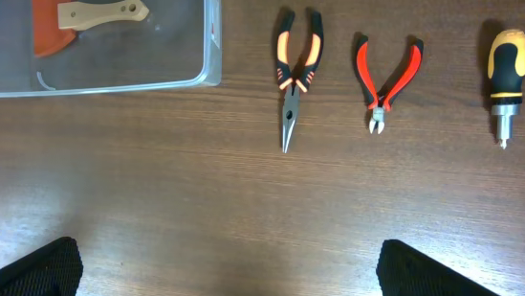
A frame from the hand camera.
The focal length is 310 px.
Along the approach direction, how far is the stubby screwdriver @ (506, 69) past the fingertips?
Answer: roughly 9.6 inches
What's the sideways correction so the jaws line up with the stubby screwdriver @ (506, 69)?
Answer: right by 11.0 inches
